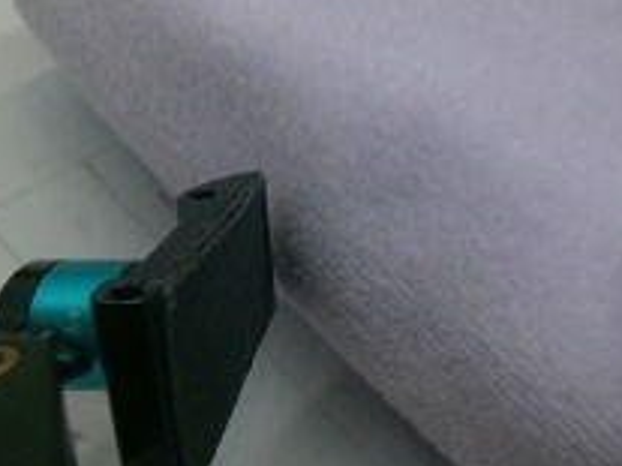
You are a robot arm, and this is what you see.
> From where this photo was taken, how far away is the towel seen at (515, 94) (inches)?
about 4.2 inches
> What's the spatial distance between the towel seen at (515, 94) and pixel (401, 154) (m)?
about 0.029 meters
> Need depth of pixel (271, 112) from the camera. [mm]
about 95 millimeters
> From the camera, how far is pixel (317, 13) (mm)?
about 105 millimeters
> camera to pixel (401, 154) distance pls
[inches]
about 3.6 inches
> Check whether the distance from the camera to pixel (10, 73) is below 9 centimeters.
no
